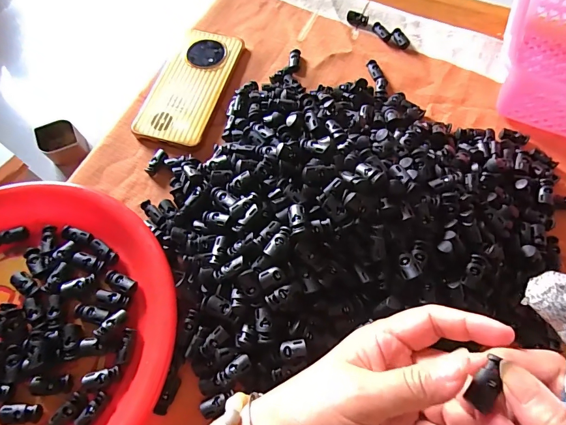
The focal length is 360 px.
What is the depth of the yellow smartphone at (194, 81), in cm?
40.9
